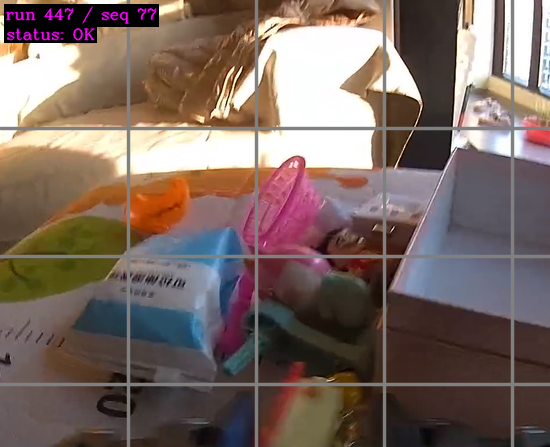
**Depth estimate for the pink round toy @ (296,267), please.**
0.213 m

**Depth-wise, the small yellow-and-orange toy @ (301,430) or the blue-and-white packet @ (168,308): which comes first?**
the small yellow-and-orange toy

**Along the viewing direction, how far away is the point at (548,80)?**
2.849 m

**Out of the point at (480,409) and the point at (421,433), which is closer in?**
the point at (421,433)

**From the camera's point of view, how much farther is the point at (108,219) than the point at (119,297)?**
0.189 m

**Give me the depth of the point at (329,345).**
0.193 m

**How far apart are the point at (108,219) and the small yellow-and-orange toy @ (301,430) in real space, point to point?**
0.321 m

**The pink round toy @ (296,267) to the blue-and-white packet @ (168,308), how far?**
0.065 m

